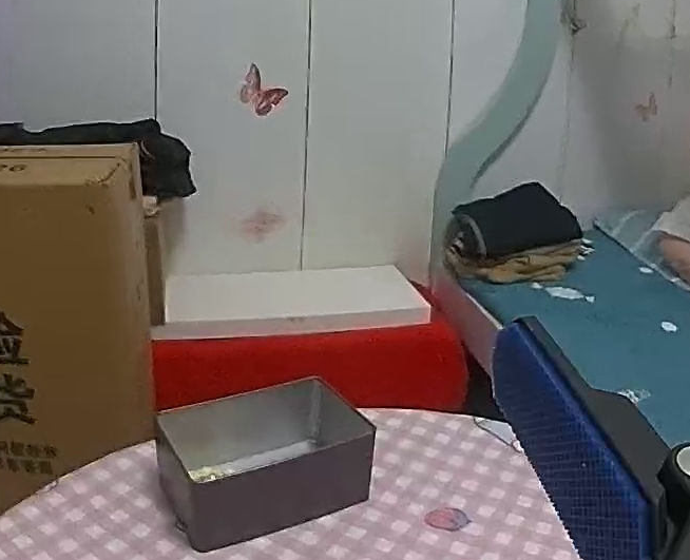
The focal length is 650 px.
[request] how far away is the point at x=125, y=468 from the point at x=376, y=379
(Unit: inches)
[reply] Roughly 43.8 inches in a straight line.
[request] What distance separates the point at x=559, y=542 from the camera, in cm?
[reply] 44.6 centimeters from the camera.
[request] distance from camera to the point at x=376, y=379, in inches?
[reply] Looks like 62.6 inches.
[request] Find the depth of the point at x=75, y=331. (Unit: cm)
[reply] Around 100.4 centimeters.
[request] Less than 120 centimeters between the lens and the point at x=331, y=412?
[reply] yep
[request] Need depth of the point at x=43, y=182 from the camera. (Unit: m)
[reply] 0.902 meters.
